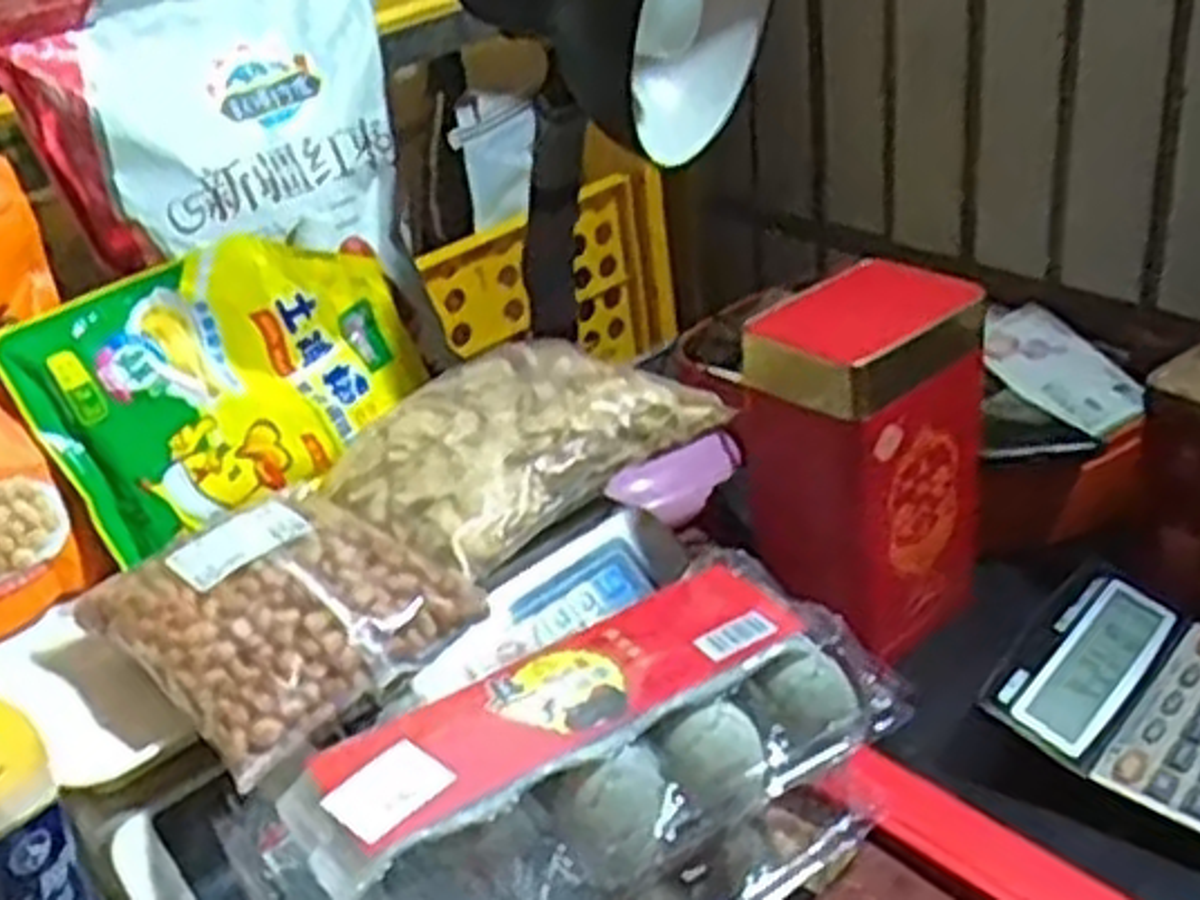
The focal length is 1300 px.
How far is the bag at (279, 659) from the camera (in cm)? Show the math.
Endpoints: (223, 760), (471, 578)
Real span ~ 13.5 cm
Apparent span = sqrt((471 - 223)**2 + (760 - 578)**2) = 308 px
Depth = focal length * real span / apparent span = 1300 * 13.5 / 308 = 57.0 cm
